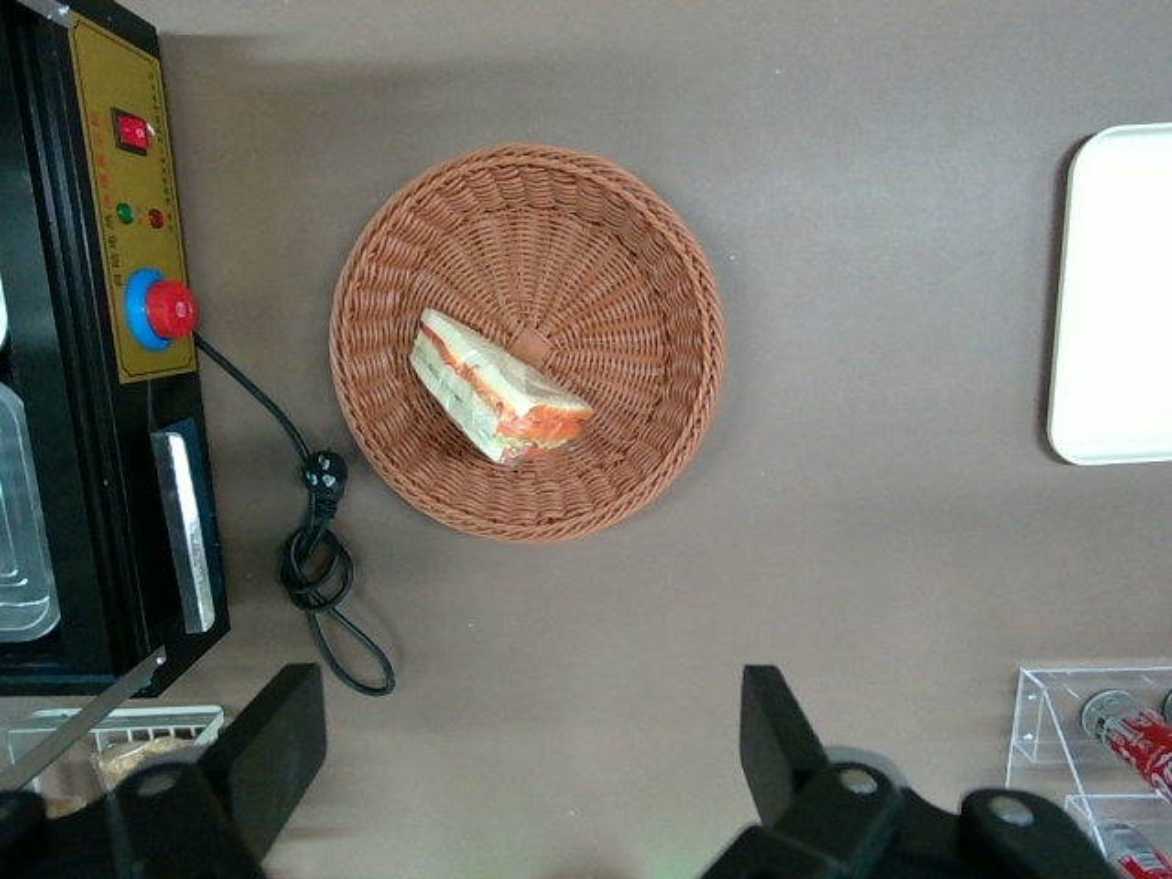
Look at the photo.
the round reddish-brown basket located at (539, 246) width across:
28.8 centimeters
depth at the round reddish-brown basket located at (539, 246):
54.7 centimeters
